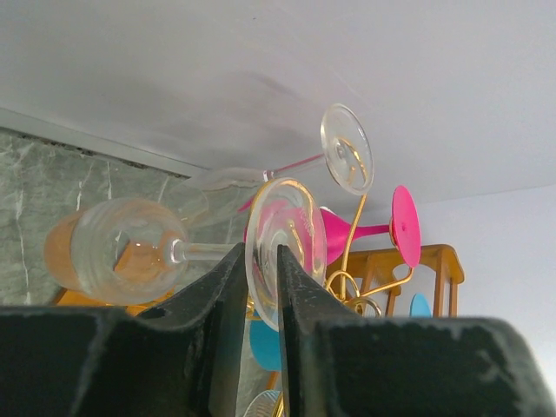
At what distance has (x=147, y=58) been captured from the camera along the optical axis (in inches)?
11.95

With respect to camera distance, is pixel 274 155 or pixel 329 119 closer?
pixel 329 119

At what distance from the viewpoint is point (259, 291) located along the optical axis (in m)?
0.139

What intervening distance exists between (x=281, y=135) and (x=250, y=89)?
123mm

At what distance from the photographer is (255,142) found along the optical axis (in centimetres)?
49.1

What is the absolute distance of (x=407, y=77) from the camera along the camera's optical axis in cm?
33.8

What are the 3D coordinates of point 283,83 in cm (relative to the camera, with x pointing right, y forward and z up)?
(0.7, 34.8, 13.0)

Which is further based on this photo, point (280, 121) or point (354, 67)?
point (280, 121)

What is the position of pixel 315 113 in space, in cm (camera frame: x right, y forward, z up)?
(4.7, 41.3, 11.8)

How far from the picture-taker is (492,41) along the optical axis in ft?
0.940

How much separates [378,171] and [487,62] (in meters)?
0.309

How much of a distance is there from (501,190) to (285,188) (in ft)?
2.309

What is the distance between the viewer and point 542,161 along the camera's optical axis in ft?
1.814

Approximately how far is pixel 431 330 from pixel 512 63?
383mm

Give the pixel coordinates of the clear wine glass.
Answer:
(114, 248)

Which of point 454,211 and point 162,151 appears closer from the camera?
point 162,151

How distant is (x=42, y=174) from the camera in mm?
384

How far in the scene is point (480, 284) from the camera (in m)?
0.697
